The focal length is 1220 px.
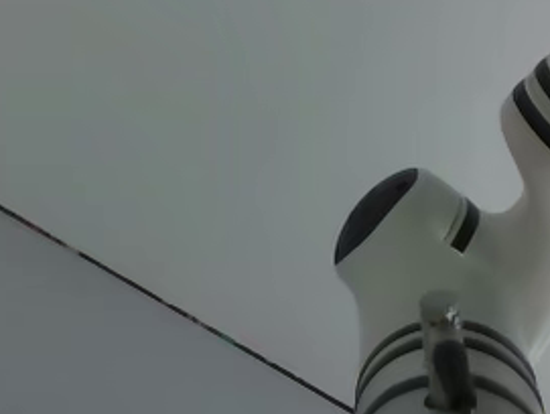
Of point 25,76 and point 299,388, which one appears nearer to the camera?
point 25,76

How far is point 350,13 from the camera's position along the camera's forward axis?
2.811ft

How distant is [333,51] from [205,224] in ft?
0.583

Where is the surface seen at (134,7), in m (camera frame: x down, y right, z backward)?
(-0.140, -0.098, -0.850)

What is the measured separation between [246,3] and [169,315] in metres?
0.279

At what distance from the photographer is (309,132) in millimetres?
912

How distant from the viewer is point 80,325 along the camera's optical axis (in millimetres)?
913

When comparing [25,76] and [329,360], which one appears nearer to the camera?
[25,76]

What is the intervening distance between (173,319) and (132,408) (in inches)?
4.65

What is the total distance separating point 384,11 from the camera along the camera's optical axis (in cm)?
85.6

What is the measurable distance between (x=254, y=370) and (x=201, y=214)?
0.503ft

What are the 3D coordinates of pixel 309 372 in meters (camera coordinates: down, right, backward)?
(0.140, 0.029, -1.047)

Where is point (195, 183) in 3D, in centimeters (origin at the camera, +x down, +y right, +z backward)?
(-1.8, -6.0, -93.5)

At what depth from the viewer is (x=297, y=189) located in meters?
0.942

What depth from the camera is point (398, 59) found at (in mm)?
879

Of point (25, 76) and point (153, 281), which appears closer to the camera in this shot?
point (25, 76)

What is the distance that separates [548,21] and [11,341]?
43.6 cm

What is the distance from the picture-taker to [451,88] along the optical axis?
0.893 metres

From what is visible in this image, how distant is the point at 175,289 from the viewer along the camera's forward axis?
99.2 cm

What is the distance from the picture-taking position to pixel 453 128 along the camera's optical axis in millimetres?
914

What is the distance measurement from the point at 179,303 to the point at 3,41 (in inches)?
10.50
